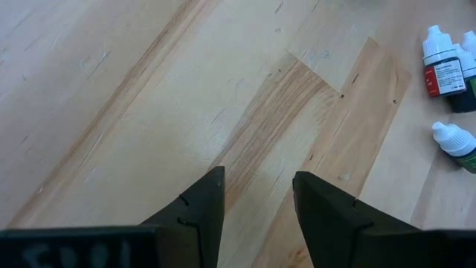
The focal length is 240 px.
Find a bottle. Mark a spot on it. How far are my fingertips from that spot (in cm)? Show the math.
Where the fingertips would meet: at (262, 178), depth ≈ 11.0 cm
Bottle: at (443, 73), depth ≈ 15.6 cm
Forward = object depth - fingertip depth = 15.6 - 11.0 = 4.6 cm
Right of the fingertips ≈ 12.3 cm
Down from the fingertips ≈ -6.0 cm
Distance = sqrt(forward^2 + right^2 + down^2) = sqrt(4.6^2 + 12.3^2 + (-6.0)^2) = 14.4 cm
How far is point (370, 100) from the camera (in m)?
0.153
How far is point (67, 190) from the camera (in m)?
0.101
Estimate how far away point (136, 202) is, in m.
0.109
